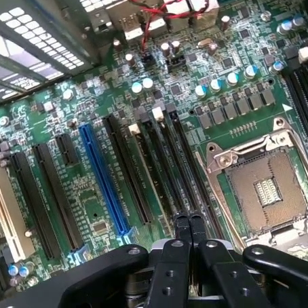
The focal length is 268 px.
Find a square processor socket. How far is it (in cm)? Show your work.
Pixel: (266, 189)
Edges: (255, 159), (282, 227)
Size in pixels = √((282 - 255)² + (227 - 159)²) = 73 px
Actual size ≈ 5.6 cm
Distance from the camera = focal length · actual size / size in pixels = 268 · 5.6 / 73 = 20.6 cm
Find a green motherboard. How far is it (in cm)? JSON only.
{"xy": [87, 186], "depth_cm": 21.7}
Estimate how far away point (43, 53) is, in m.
0.17
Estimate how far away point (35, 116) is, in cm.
21.9
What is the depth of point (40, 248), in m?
0.22
